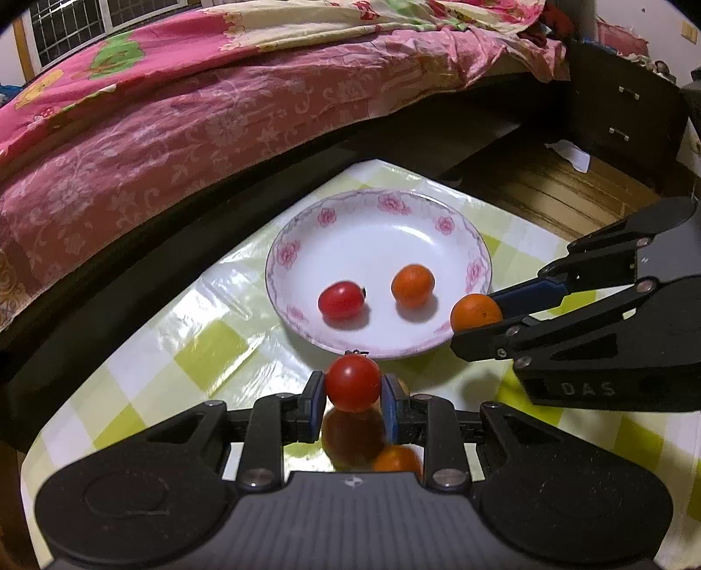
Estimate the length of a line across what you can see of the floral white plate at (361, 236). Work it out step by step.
Actual span ≈ 17.8 cm
Opposite edges: (267, 260), (489, 286)
Span in pixels = √((489 - 267)² + (286 - 260)²) = 224 px
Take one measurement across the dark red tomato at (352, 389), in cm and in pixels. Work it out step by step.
Actual span ≈ 2.8 cm
Opposite edges: (352, 354), (352, 412)
Span in pixels = 412 - 354 = 58 px
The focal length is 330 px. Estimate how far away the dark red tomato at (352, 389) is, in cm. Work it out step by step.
Distance from the camera = focal length × actual span / span in pixels = 330 × 2.8 / 58 = 15.9 cm
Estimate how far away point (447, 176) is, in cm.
85.2
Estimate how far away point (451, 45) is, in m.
0.417
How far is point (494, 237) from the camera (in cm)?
30.4
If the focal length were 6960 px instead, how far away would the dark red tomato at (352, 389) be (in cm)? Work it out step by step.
Distance from the camera = focal length × actual span / span in pixels = 6960 × 2.8 / 58 = 336.0 cm
